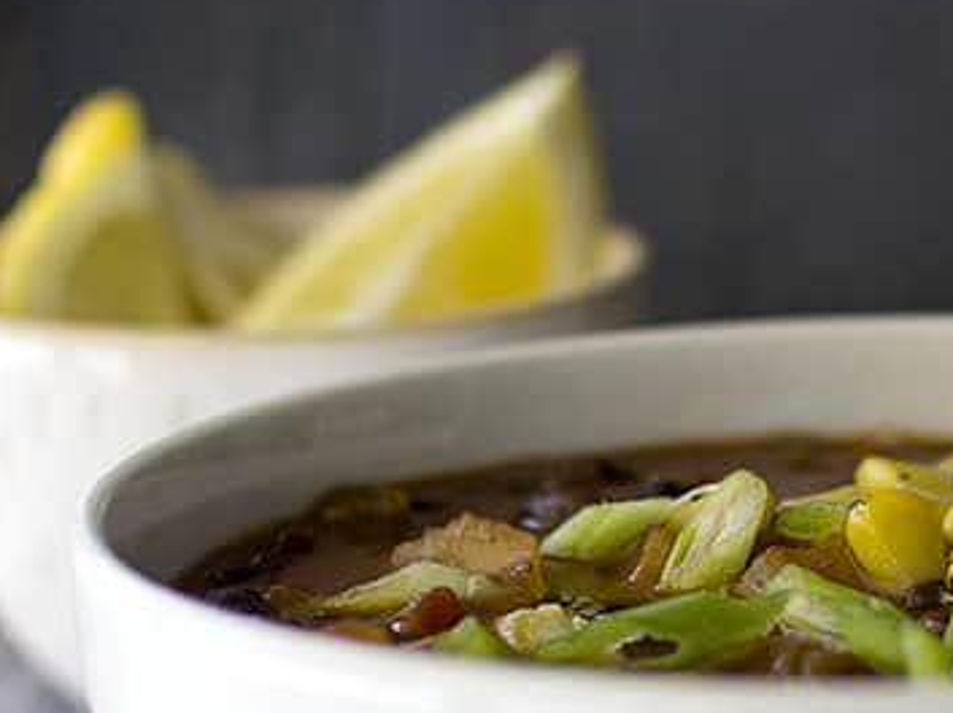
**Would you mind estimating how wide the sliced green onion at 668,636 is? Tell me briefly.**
It's about 0.7 cm across.

